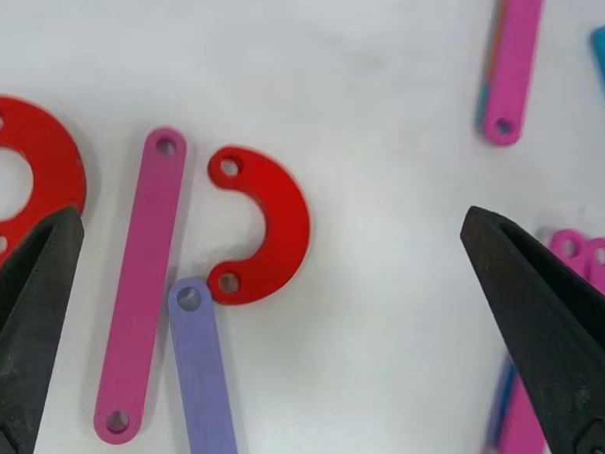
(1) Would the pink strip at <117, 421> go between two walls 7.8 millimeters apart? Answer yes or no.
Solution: no
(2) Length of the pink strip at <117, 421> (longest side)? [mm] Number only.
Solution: 128
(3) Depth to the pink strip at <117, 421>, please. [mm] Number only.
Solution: 194
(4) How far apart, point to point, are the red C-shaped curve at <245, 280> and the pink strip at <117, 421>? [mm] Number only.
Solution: 75
